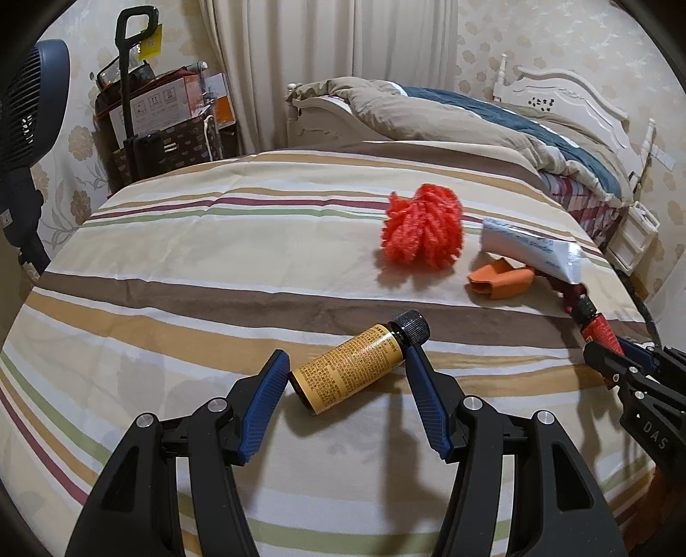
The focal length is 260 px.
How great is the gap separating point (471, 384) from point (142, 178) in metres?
0.84

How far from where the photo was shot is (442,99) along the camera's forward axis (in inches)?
33.17

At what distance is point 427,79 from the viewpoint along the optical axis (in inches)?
65.91

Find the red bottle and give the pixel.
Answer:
[598,328]

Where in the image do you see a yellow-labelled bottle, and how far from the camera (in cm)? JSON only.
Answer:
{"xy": [353, 369], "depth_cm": 10.9}

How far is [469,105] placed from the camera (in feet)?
3.51

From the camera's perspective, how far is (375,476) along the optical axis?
3.87 inches

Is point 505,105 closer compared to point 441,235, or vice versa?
point 441,235

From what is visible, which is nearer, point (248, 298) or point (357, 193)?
point (248, 298)

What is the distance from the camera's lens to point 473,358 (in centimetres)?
14.1

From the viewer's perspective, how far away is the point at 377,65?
147.2 centimetres

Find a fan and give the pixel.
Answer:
(26,107)

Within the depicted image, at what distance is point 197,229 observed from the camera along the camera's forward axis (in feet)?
0.73

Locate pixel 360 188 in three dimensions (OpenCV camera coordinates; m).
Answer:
(0.018, -0.109, 0.274)

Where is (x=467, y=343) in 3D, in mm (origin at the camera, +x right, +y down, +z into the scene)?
(76, 34, 148)

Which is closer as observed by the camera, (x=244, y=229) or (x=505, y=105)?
(x=244, y=229)

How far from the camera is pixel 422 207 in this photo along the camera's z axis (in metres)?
0.18

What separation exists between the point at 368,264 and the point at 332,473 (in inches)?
5.54

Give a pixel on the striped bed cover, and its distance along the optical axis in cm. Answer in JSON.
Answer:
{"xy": [180, 266], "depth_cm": 18.8}

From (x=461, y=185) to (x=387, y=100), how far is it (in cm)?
45.7

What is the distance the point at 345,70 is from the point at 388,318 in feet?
6.54
